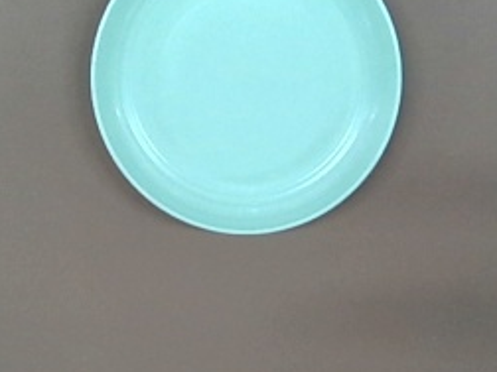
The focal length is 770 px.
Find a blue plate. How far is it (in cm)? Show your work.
Location: (245, 63)
Edge pixels: (91, 77), (401, 77)
Span in pixels = 401 − 91 = 310 px
Actual span ≈ 19.8 cm
Depth = focal length × actual span / span in pixels = 770 × 19.8 / 310 = 49.2 cm
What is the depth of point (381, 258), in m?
0.553
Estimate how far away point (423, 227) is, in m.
0.547
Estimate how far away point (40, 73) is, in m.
0.508
